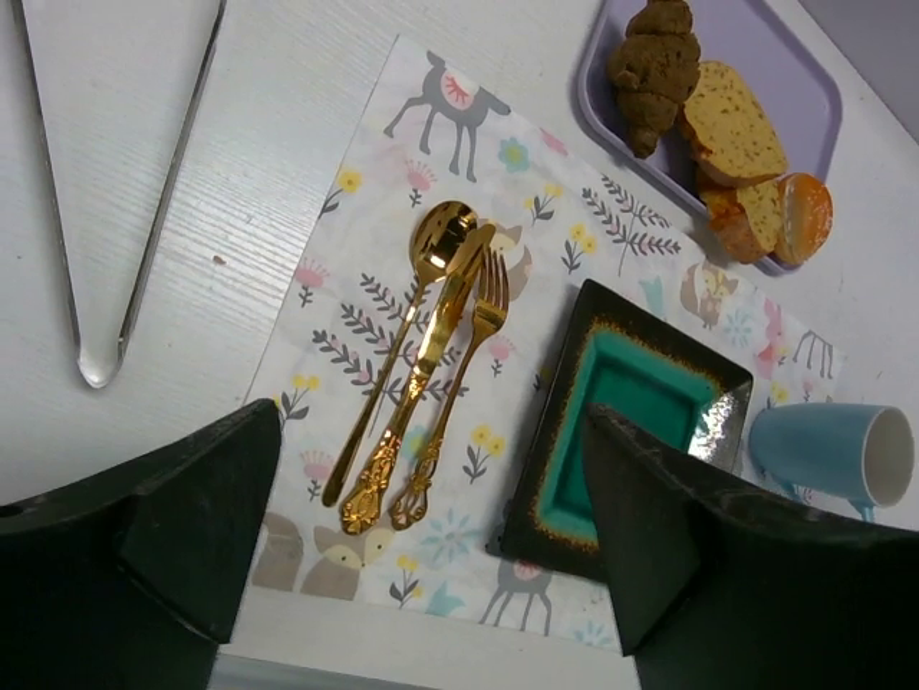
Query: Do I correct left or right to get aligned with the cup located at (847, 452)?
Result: right
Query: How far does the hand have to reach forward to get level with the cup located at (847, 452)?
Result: 14.0 cm
